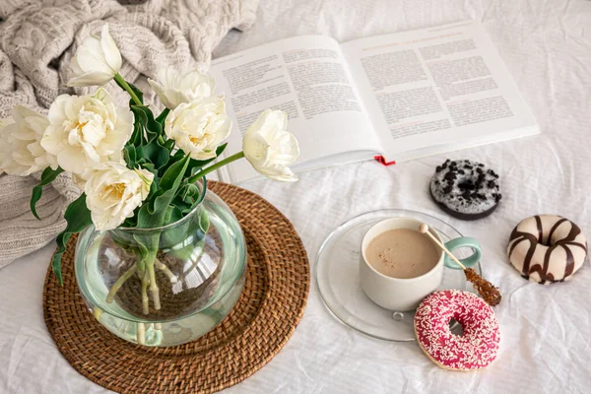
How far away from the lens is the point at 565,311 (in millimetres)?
783

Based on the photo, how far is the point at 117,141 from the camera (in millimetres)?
478

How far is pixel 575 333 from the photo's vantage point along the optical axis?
2.50 feet

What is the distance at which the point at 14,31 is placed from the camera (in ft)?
3.22

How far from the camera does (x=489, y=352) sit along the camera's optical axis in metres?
0.72

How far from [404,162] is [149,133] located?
487mm

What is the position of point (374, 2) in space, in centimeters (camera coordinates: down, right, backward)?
(-37, 15, -123)

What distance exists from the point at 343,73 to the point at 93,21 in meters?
0.41

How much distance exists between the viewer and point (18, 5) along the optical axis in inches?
40.9

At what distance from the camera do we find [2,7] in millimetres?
1029

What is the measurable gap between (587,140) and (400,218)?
395mm

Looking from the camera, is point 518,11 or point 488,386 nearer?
point 488,386

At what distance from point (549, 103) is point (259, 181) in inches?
19.3

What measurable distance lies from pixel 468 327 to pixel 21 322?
54 cm

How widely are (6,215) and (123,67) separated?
11.3 inches

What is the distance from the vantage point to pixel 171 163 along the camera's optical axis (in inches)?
23.0

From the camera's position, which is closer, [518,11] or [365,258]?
[365,258]

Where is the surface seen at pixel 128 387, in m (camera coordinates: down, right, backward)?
(0.21, -0.19, -0.72)

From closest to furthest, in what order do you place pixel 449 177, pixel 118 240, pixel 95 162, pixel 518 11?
1. pixel 95 162
2. pixel 118 240
3. pixel 449 177
4. pixel 518 11

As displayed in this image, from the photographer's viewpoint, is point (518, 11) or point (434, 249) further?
point (518, 11)

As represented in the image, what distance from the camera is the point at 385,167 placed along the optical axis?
0.97 metres

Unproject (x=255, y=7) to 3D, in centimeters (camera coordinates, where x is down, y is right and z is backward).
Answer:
(-35, -7, -119)

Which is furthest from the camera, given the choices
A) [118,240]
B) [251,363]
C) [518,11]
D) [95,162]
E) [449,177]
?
[518,11]
